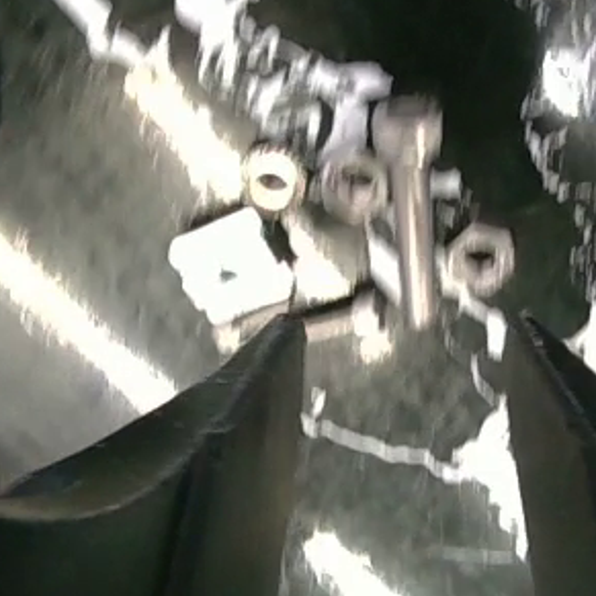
Suppose the left side of the image were blacked out. Would the screw at pixel (x=406, y=121) be hidden? -> no
Which direction, left or right, would you tug the screw at pixel (x=406, y=121) to get it farther from the middle of the image? -> right
